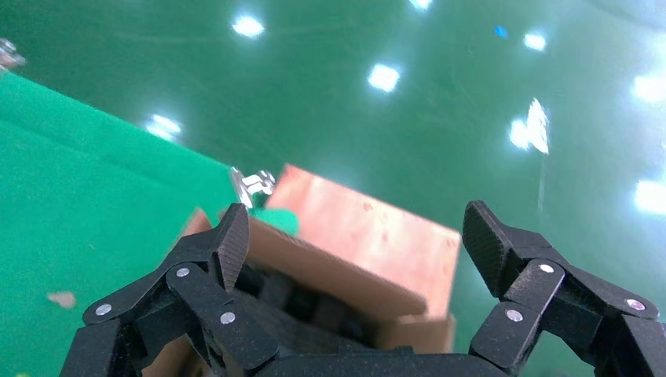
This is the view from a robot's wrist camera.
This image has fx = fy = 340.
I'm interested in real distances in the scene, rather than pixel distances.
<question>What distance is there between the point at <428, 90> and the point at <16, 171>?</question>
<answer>70.2 cm</answer>
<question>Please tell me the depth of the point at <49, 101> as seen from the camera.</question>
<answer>55.5 cm</answer>
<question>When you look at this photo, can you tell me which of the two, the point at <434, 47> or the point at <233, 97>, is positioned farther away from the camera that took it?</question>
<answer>The point at <434, 47></answer>
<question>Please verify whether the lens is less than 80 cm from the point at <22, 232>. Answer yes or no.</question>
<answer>Yes</answer>
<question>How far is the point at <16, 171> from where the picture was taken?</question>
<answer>50.9 cm</answer>
